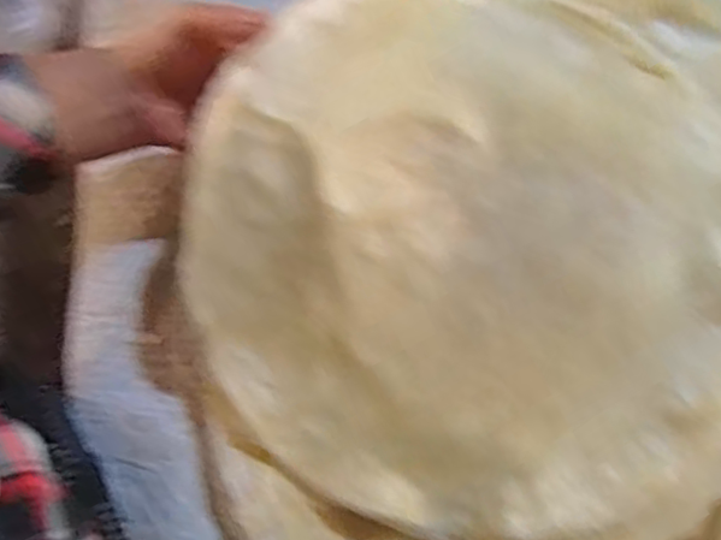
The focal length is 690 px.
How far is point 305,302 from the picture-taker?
435mm

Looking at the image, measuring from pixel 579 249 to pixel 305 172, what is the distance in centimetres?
18.6

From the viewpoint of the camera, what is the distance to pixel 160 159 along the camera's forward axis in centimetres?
53.0

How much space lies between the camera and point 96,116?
1.398ft

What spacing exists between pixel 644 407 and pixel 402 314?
16.4 cm

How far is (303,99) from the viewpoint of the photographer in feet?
1.366

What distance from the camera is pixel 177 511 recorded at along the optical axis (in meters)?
0.466

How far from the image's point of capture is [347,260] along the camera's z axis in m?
0.435

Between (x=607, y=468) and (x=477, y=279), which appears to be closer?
(x=607, y=468)

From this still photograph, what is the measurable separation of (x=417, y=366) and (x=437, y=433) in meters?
0.044

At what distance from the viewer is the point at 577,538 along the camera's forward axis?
398mm

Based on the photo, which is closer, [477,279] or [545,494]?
[545,494]

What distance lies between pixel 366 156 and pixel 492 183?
3.46 inches

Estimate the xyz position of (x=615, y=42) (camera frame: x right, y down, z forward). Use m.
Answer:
(0.181, -0.159, 0.483)

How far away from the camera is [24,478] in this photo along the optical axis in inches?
10.94

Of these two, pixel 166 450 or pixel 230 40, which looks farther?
pixel 166 450

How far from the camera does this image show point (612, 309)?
43.9cm

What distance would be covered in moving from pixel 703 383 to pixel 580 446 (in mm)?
90

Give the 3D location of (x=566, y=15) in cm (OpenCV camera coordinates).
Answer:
(14.6, -17.7, 48.6)

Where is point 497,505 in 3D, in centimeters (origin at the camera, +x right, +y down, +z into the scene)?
(8.5, 14.6, 41.0)

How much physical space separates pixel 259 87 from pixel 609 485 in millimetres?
311
